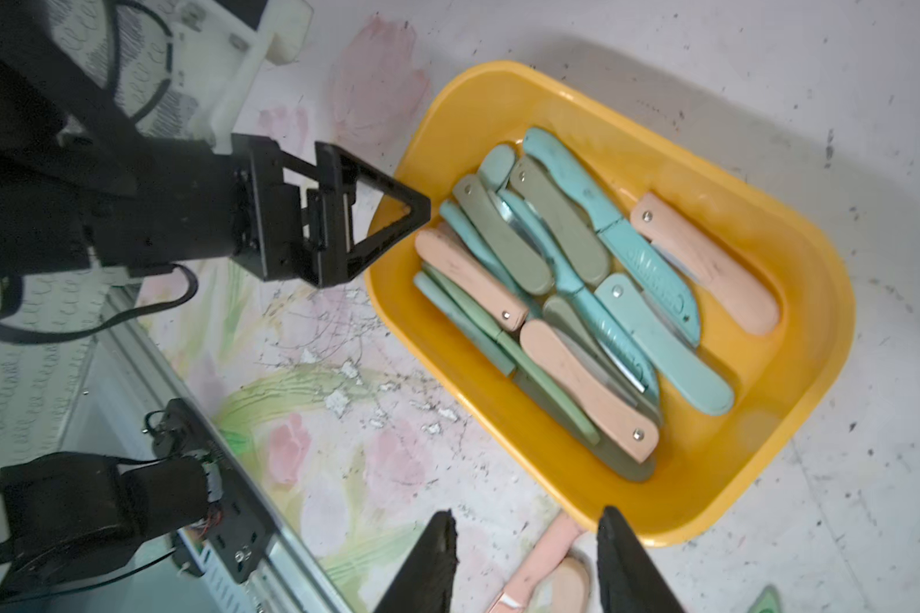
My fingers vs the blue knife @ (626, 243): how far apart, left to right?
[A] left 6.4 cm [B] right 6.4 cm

B

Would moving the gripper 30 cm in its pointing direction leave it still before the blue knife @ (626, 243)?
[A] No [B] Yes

A

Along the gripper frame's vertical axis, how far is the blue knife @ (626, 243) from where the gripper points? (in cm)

Up 1.6 cm.

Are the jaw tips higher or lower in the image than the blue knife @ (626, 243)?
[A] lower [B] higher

A

